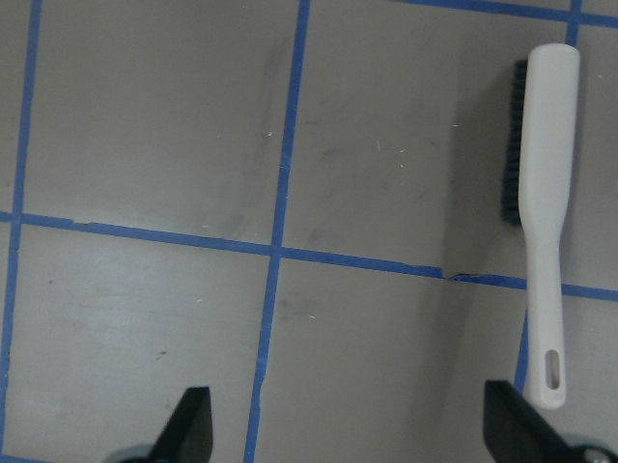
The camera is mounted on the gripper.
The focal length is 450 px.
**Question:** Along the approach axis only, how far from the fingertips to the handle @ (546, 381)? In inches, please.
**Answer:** Approximately 6.2 inches.

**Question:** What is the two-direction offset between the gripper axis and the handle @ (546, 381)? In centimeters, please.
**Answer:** Right: 15.7 centimeters, down: 6.6 centimeters.

